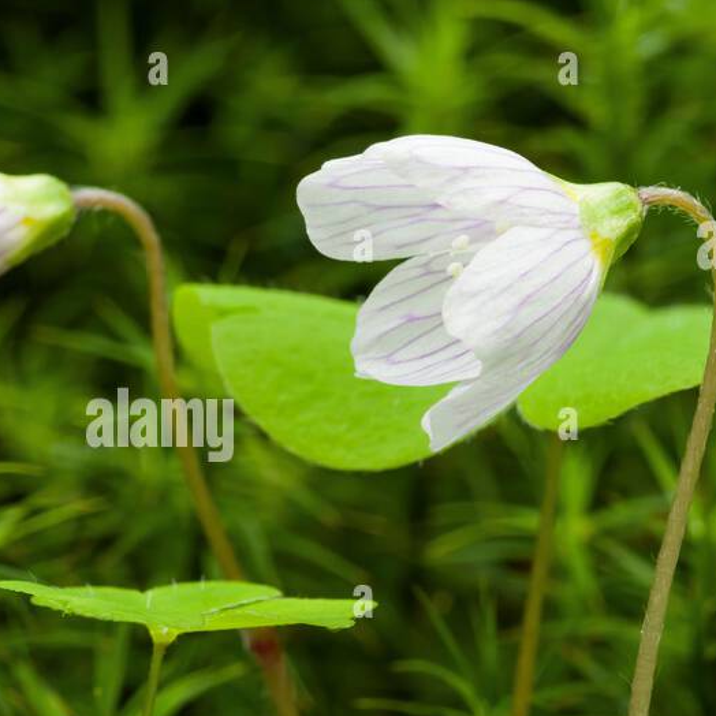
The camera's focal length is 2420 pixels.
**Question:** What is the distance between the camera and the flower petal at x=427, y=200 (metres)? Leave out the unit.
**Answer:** 0.107

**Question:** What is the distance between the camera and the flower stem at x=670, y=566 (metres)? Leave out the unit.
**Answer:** 0.104

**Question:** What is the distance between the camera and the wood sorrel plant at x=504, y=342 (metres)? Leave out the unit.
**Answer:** 0.102

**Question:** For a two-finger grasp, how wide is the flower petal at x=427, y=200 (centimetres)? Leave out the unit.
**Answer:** 0.5

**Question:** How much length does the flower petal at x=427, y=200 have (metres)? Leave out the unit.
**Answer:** 0.012

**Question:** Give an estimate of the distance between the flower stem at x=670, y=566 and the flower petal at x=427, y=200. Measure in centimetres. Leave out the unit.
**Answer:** 1.9

